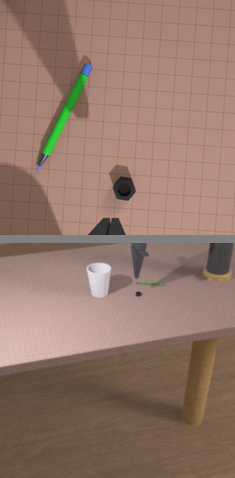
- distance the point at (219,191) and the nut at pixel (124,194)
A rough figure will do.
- ~8 centimeters.
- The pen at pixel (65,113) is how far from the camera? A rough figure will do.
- ~18 centimeters.
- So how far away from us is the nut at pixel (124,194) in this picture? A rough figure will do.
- ~18 centimeters.
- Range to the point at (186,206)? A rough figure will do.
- ~18 centimeters.
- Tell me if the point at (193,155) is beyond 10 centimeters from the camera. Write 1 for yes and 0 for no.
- 1
